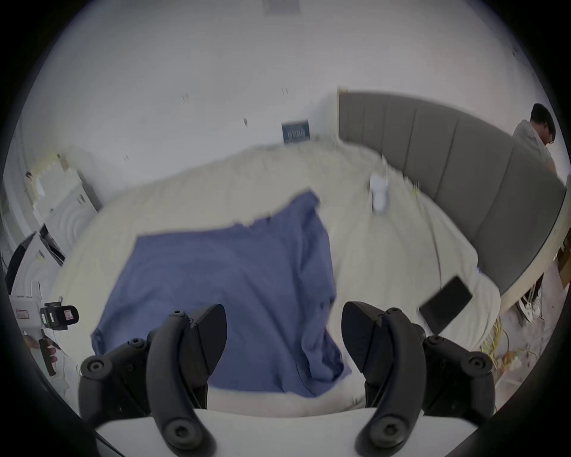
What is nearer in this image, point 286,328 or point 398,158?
point 286,328

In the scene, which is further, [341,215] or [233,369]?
[341,215]

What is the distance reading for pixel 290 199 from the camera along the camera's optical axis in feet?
1.612

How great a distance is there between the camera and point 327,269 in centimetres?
29.9

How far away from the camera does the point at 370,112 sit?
0.557 meters

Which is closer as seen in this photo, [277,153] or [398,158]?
[398,158]

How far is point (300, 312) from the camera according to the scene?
0.264 meters

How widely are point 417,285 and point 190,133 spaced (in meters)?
1.316

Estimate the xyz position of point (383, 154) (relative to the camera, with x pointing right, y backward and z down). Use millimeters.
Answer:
(388, -555, -295)

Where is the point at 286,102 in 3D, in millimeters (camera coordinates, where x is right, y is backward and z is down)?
(3, -867, -790)

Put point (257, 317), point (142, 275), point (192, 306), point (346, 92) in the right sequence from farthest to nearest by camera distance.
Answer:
point (346, 92)
point (142, 275)
point (192, 306)
point (257, 317)

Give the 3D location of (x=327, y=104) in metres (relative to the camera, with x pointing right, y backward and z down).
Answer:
(0.277, -0.898, -0.817)

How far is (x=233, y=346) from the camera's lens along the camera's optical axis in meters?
0.231

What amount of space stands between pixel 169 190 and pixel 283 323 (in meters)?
0.859

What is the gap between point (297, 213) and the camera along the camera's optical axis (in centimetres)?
41.5

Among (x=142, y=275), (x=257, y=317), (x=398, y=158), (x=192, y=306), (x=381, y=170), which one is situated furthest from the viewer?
(x=381, y=170)

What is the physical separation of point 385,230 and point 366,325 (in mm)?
362

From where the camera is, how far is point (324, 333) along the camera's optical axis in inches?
8.97

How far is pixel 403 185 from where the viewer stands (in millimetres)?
439

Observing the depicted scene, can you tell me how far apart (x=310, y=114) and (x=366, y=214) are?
35.08 inches

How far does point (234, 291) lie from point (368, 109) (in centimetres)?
83.7

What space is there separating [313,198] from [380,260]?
23.7 centimetres

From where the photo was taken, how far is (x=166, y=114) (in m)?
0.749
